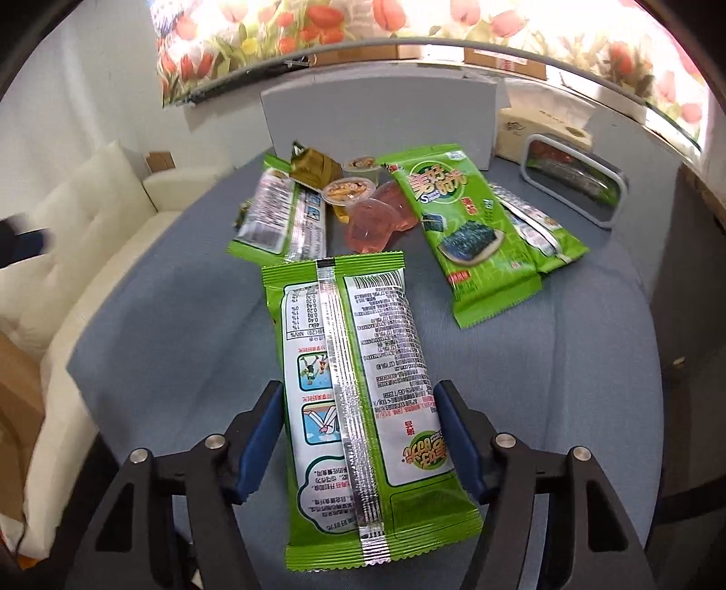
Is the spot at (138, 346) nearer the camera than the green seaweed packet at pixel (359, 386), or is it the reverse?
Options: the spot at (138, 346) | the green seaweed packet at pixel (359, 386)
the green seaweed packet at pixel (359, 386)
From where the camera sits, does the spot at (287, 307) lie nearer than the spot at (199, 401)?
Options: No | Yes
Yes
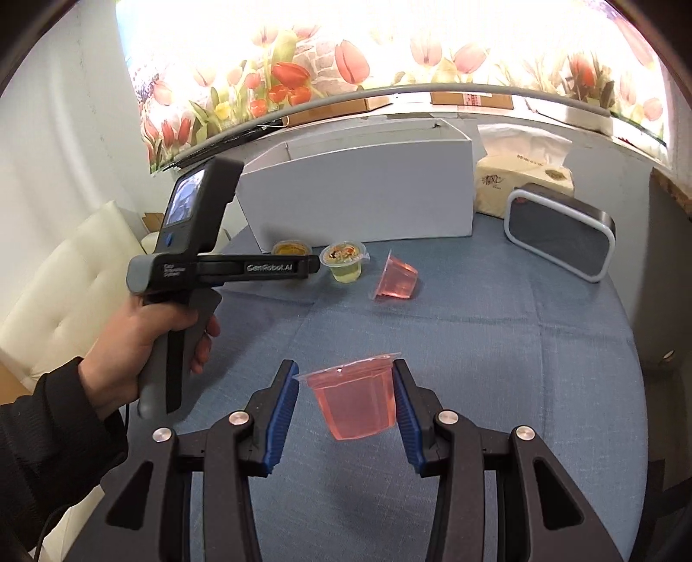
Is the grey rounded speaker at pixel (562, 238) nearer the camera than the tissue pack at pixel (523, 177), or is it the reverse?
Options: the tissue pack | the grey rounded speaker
the grey rounded speaker
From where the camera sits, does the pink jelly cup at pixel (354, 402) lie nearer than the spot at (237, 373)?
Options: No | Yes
Yes
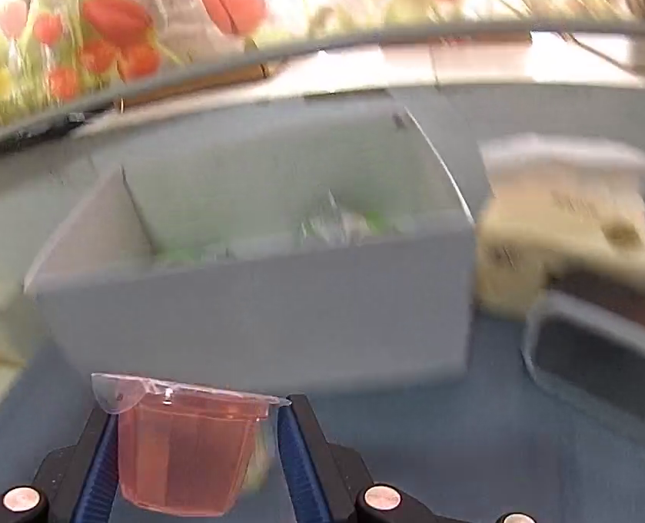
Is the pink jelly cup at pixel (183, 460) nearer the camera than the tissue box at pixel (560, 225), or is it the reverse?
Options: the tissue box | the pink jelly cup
the pink jelly cup
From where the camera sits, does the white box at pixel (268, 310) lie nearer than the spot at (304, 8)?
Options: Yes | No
Yes
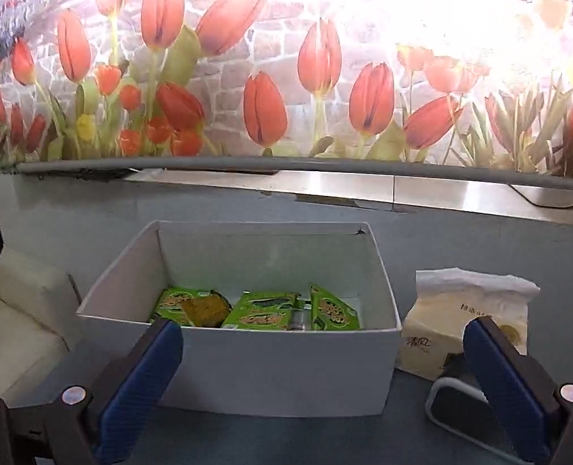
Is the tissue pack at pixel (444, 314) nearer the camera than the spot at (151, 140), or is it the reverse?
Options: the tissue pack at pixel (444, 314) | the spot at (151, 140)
the tissue pack at pixel (444, 314)
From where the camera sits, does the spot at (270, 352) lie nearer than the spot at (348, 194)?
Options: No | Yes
Yes
